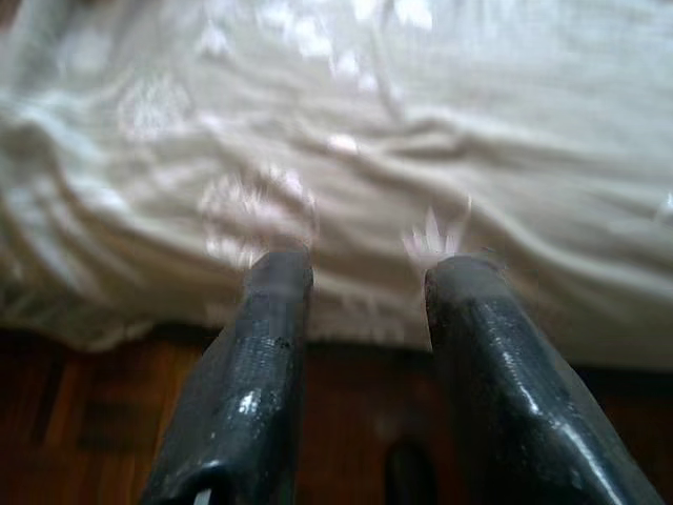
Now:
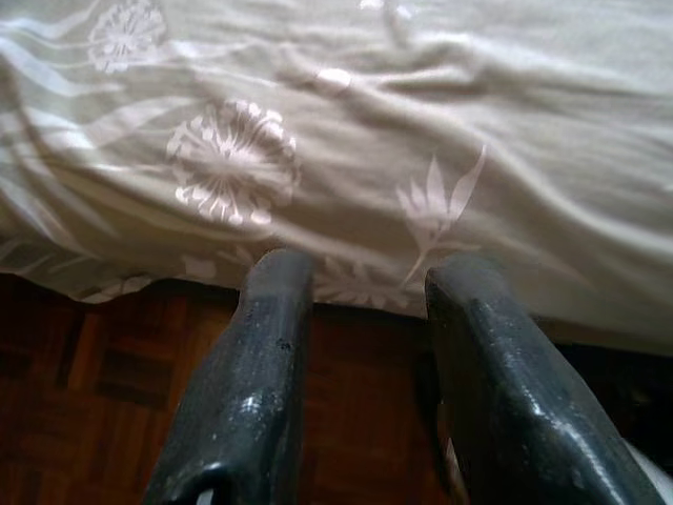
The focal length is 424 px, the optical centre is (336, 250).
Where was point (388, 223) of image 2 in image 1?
[395, 265]
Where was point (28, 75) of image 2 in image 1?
[65, 145]
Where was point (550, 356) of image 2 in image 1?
on the gripper
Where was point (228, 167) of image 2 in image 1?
[255, 223]
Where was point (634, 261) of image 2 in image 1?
[591, 287]
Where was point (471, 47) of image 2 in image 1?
[452, 121]
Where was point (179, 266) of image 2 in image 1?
[201, 311]
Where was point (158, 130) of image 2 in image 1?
[188, 191]
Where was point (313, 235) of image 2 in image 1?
[330, 277]
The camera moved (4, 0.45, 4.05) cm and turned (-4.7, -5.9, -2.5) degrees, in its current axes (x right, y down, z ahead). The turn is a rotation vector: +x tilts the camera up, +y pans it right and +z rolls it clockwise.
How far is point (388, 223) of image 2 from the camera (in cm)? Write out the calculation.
In image 1: (395, 265)
Lens distortion: small
Without the rotation = (395, 265) rotated by (4.7, 5.9, 2.5) degrees = (440, 234)
Shift in x = 440 - 388 = 52 px
Pixels from centre = 440 - 336 = 104 px
Depth = (focal length * move right - pixels from centre * move ahead) / shift = (424 * 4 - 104 * 4.05) / 52 = (1696 - 421.2) / 52 = 1274.8 / 52 = 24.5 cm
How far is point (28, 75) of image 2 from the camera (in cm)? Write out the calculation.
In image 1: (65, 145)
Lens distortion: small
Without the rotation = (65, 145) rotated by (4.7, 5.9, 2.5) degrees = (123, 104)
Shift in x = 123 - 28 = 95 px
Pixels from centre = 123 - 336 = -213 px
Depth = (focal length * move right - pixels from centre * move ahead) / shift = (424 * 4 - (-213) * 4.05) / 95 = (1696 - (-862.65)) / 95 = 2558.65 / 95 = 26.9 cm
